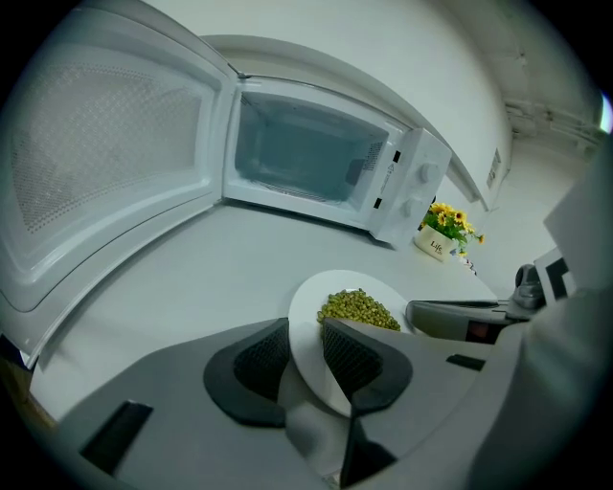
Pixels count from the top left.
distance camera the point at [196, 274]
12.7 centimeters
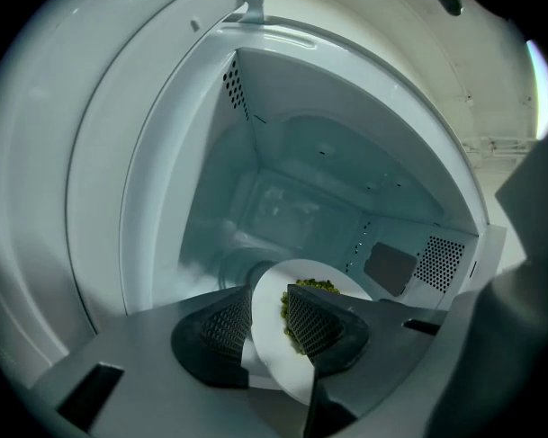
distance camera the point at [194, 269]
12.8 centimeters
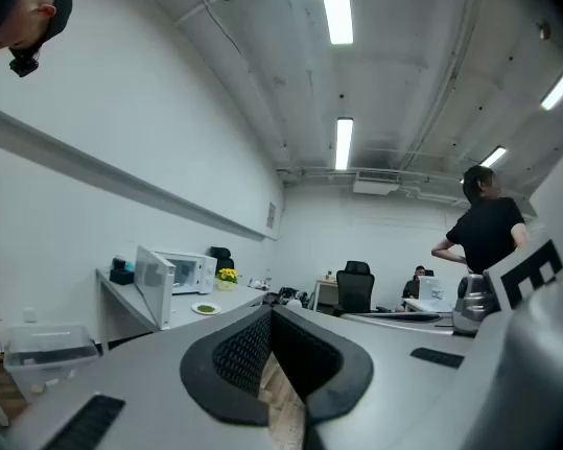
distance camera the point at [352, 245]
354.9 centimeters
